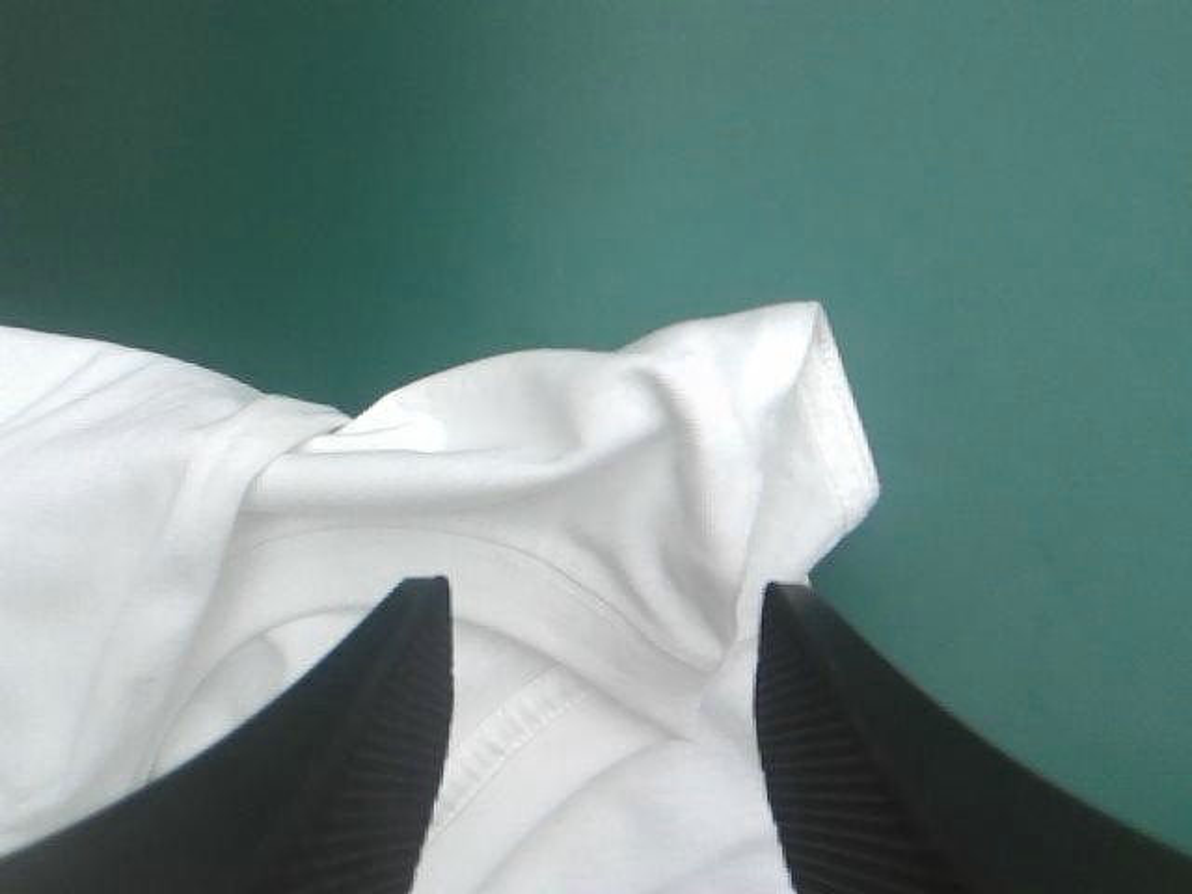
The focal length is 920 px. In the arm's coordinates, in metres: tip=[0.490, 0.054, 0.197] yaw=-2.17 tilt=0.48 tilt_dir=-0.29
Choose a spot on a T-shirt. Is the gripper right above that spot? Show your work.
T-shirt: pixel (561, 468)
Where the gripper would land: (658, 578)
Gap right in the image ≈ -0.022 m
Gap up in the image ≈ 0.025 m
Image right, in the arm's axes = (cos(yaw), sin(yaw)) = (cos(-2.17), sin(-2.17)) = (-0.564, -0.826)
Image up, in the arm's axes = (-sin(yaw), cos(yaw)) = (0.826, -0.564)
Move = gap right × image right + gap up × image up = -0.022 × (-0.564, -0.826) + 0.025 × (0.826, -0.564) = (0.033, 0.004) m
New position = tip + move = (0.490, 0.054) + (0.033, 0.004) = (0.523, 0.058) m
Length of the move = √(0.033² + 0.004²) = 0.033 m
Lined up (within 0.02 m)? 0.033 ≥ 0.02, so no
